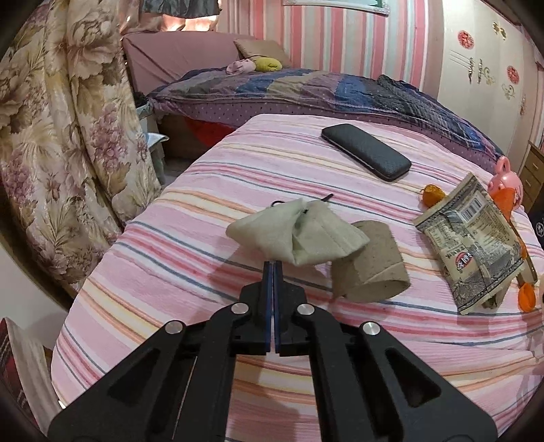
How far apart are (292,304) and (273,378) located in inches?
2.44

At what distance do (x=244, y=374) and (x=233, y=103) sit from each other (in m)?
1.00

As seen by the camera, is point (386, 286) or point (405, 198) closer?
point (386, 286)

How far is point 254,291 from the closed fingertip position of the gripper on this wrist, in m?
0.04

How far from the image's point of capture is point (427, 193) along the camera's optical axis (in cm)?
21.0

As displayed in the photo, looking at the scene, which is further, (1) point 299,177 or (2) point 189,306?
(1) point 299,177

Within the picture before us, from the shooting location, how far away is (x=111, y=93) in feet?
0.74

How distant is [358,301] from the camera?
132 mm

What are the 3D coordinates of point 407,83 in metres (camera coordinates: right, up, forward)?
(1.671, 1.642, 1.790)

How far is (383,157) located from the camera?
277 mm

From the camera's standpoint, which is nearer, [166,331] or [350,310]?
[166,331]

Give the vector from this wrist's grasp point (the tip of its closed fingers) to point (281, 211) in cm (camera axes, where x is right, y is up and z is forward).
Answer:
(0.7, 3.8, 1.9)

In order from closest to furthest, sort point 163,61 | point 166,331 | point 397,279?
1. point 166,331
2. point 397,279
3. point 163,61

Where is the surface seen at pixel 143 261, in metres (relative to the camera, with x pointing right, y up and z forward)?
(-0.112, -0.040, 0.157)

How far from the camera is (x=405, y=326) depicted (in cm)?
11.6

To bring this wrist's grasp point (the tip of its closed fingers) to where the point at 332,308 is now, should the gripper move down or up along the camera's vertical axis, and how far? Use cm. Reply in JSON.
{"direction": "down", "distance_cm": 3.0}

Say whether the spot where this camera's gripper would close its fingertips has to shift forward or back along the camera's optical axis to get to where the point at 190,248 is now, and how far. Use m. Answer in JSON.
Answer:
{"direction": "forward", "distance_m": 0.041}

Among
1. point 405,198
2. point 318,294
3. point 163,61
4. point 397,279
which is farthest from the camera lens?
point 163,61

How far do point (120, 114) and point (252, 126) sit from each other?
256 millimetres

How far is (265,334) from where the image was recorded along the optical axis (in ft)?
0.23

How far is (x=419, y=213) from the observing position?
0.683 feet

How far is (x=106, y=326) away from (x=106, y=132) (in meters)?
0.30

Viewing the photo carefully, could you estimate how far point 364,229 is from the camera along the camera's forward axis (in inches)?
5.78

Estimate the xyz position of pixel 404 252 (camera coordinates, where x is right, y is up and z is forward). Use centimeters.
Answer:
(12.6, -3.4, 16.9)

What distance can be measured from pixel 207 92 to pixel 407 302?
45.09 inches

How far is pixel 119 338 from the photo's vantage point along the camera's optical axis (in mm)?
105

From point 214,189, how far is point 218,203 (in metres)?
0.03
